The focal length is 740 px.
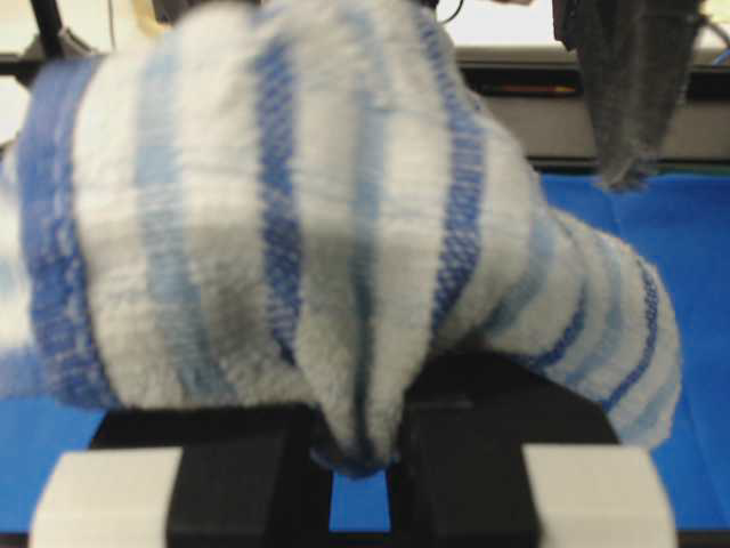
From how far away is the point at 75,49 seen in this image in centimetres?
73.7

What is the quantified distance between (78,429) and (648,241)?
409mm

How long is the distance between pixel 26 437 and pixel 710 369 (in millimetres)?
406

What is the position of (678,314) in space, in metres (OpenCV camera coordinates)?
(0.211, 0.019, 0.491)

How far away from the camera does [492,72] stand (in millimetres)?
723

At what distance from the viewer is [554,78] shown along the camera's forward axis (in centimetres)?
72.3

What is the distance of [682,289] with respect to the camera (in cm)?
50.9

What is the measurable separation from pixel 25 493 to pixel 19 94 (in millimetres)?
475

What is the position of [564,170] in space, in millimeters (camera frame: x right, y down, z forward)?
(167, -95, 608)

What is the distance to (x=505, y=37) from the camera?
34.98 inches

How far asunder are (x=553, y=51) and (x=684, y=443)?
535mm

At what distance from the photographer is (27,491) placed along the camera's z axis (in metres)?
0.391

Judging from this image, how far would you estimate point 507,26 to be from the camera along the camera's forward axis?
911mm

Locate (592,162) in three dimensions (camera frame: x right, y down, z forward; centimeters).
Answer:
(19.0, -10.1, 60.8)

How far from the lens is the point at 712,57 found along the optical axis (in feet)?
2.750

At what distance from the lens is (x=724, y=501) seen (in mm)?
390
